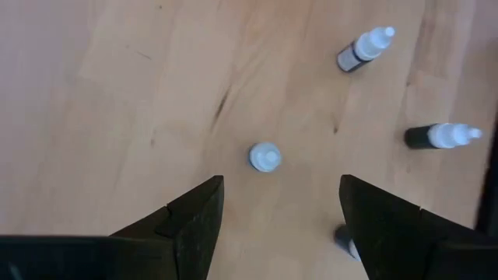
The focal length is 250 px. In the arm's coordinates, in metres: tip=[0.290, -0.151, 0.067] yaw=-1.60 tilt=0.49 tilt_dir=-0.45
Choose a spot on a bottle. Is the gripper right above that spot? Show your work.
Bottle: at (366, 49)
Where the gripper would land: (244, 179)
Error right in the picture ≈ 0.075 m
Error up in the picture ≈ 0.085 m
Picture right, in the arm's axes = (cos(yaw), sin(yaw)) = (cos(-1.60), sin(-1.60)) = (-0.029, -1.000)
Picture up, in the arm's axes = (-sin(yaw), cos(yaw)) = (1.000, -0.029)
Move = error right * picture right + error up * picture up = 0.075 * (-0.029, -1.000) + 0.085 * (1.000, -0.029) = (0.083, -0.077) m
Goal = tip + move = (0.290, -0.151) + (0.083, -0.077) = (0.373, -0.228) m
Length of the move = sqrt(0.083^2 + (-0.077)^2) = 0.113 m
Lined up (within 0.02 m)? 0.113 >= 0.02, so no
